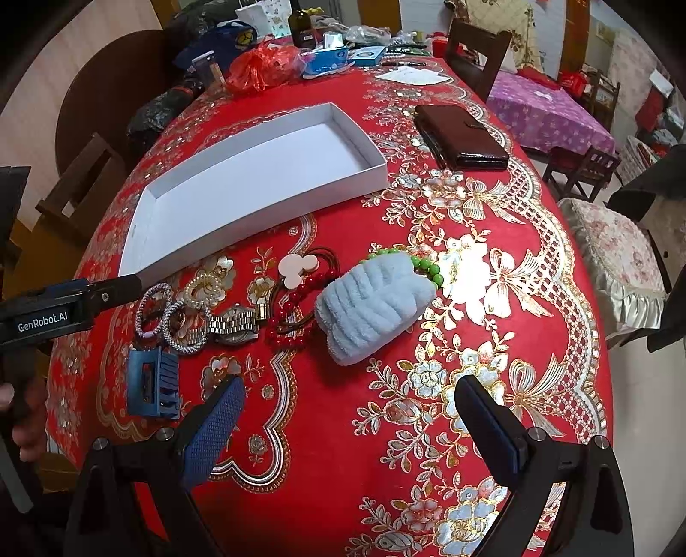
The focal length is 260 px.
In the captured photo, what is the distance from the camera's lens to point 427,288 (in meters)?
0.16

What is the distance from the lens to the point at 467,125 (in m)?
0.28

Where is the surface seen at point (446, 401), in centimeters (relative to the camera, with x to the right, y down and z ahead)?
(7.2, 6.9, 17.0)

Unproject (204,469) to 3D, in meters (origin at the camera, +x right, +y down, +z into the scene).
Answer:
(-0.048, 0.057, 0.068)

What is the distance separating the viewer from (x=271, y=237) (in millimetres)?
256

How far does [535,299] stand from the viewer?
18.8 cm

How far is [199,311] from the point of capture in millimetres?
233

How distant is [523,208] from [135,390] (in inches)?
17.09

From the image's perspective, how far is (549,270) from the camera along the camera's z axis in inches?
7.73

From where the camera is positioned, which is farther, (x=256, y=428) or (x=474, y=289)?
(x=474, y=289)

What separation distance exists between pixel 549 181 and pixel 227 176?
1.82 meters

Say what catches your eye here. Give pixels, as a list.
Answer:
- bead bracelet (428, 266)

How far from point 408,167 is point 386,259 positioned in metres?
0.18

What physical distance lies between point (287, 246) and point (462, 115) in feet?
1.09

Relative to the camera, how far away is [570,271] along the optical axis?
0.19 m

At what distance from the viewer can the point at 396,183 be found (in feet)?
0.86

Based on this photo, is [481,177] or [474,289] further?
[481,177]

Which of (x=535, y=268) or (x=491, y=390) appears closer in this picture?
(x=491, y=390)
